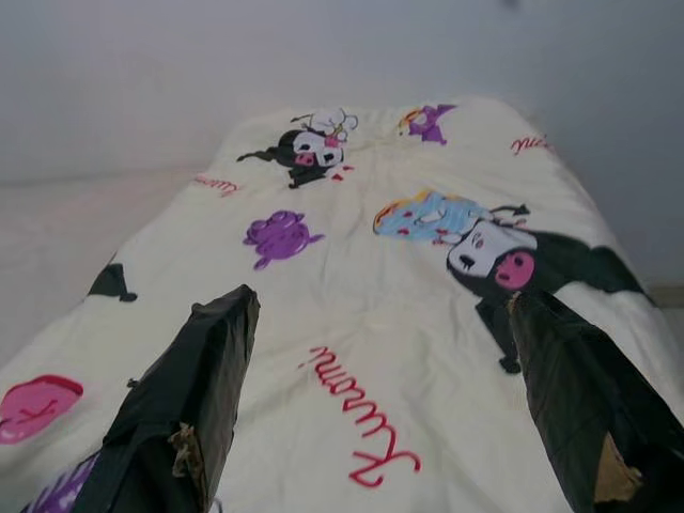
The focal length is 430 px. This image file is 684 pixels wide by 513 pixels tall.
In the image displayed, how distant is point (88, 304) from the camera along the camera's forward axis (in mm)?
514

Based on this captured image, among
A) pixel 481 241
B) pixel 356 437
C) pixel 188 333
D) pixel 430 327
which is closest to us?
pixel 188 333

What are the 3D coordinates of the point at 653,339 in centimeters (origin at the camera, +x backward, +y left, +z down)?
(-33.1, -24.1, 6.8)

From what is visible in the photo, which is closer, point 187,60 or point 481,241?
point 481,241

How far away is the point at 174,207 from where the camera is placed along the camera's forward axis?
716mm

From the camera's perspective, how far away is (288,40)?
0.85m

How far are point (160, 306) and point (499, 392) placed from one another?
0.36 metres

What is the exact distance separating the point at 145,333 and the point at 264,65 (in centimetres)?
63.1

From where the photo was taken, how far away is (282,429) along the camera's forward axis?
327 mm

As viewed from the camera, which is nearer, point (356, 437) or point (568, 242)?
point (356, 437)

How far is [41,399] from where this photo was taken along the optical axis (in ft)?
1.29

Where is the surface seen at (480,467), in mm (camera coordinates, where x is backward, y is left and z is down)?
(-281, -92, 141)

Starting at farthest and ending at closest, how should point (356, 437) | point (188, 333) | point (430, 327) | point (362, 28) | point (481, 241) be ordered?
point (362, 28)
point (481, 241)
point (430, 327)
point (356, 437)
point (188, 333)

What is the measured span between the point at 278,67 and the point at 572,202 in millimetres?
624

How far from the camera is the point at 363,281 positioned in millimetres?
468

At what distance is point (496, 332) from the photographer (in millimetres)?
374

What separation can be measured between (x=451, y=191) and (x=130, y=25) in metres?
0.74

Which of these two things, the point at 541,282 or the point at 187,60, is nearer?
the point at 541,282

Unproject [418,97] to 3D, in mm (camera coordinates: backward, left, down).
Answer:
(-861, -156, -303)

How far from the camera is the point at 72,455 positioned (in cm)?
33.6

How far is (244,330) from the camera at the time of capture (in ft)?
0.32

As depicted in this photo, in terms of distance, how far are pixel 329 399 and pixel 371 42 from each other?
709mm

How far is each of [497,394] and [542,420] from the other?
258 mm
